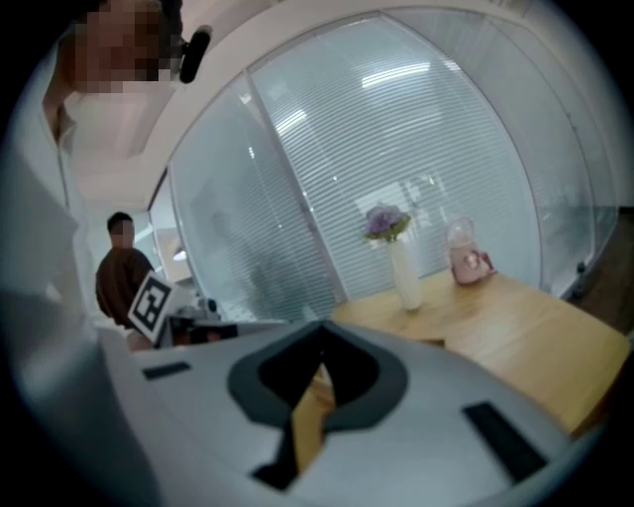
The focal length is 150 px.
What's the depth of point 307,207 in this frame? Measure in centimetres. Digits only.
=> 64.2
Point 435,282: how much farther than point 447,300? Measure in centimetres. Digits only.
=> 12.6
What is the depth separation between point 425,253 and point 269,300, the farther of the two? Measure in centimetres. Digits only.
=> 26.4
What's the range from the camera to point 342,293? Measure in centimetres. Digits only.
=> 64.5
What distance separates point 362,289 from the camera? Measure in centimetres. Digits only.
=> 64.1
If you stretched a string from point 425,253 straight to point 362,289, how long would it be? Measure in centimetres. Digits only.
=> 31.1
